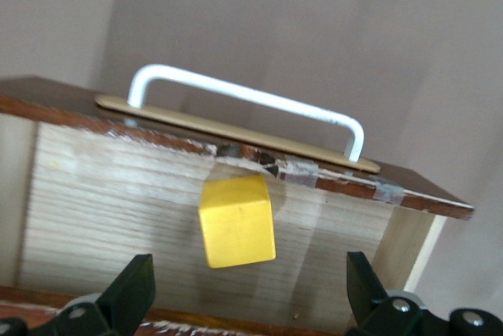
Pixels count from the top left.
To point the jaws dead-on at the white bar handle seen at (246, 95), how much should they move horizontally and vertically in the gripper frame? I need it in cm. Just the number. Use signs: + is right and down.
-0.6, -8.2
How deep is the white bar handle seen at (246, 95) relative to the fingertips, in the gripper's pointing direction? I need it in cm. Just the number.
6.4
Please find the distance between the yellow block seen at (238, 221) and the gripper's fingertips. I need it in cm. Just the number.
5.7
